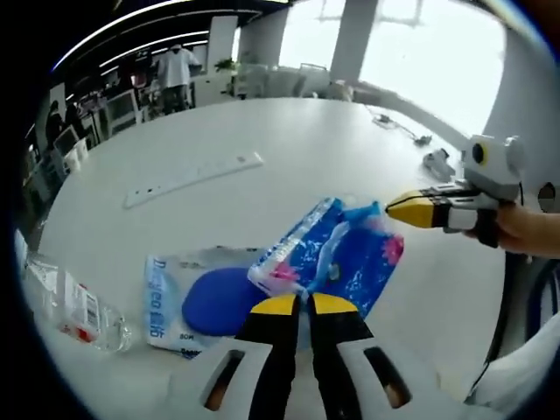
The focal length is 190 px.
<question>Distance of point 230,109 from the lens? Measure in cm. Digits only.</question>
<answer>61.4</answer>
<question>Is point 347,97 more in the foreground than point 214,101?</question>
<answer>Yes</answer>
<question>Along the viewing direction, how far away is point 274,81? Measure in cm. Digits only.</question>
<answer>106.6</answer>
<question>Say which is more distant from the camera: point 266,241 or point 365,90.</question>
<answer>point 365,90</answer>
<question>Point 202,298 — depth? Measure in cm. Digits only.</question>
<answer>16.0</answer>
